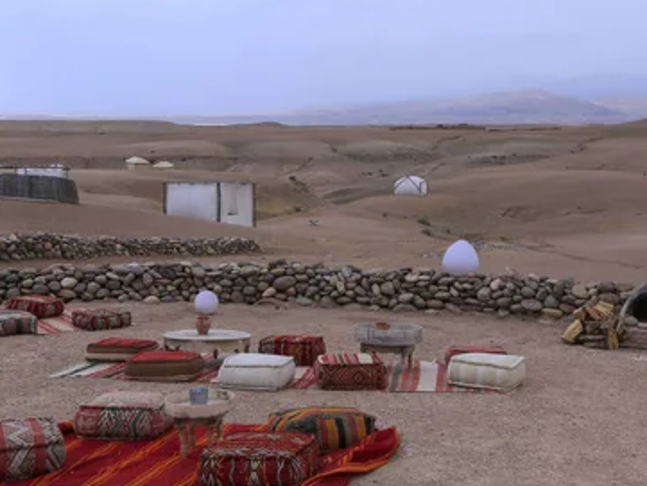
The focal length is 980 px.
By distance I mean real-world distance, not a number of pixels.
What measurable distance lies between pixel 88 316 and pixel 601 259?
1084 cm

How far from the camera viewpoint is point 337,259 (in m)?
19.0

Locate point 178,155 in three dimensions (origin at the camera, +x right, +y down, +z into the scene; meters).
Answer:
(-8.30, -5.04, 56.53)

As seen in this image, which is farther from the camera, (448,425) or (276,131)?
(276,131)

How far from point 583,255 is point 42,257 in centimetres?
1050

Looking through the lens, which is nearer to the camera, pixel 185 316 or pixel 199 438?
pixel 199 438

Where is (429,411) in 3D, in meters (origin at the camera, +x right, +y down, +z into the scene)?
(0.86, 1.36, 7.95)

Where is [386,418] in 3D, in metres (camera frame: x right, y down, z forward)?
(0.49, 1.38, 7.74)

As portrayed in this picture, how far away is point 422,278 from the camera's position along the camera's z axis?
13.5m

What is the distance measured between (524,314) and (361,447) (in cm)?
666

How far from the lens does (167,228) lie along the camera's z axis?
22.6 m

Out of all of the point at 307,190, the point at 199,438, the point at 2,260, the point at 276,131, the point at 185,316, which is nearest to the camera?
the point at 199,438

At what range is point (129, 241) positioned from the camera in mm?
19174

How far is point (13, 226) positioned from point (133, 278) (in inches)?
268

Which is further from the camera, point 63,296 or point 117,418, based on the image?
point 63,296

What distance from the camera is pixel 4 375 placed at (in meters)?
9.48

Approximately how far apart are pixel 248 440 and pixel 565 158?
165 ft

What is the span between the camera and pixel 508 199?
120 ft

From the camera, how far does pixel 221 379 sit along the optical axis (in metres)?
8.93

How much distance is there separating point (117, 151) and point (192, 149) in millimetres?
4395

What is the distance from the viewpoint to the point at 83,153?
57.6 meters

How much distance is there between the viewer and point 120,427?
6.96m

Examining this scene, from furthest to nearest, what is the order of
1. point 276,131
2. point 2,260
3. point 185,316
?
point 276,131, point 2,260, point 185,316
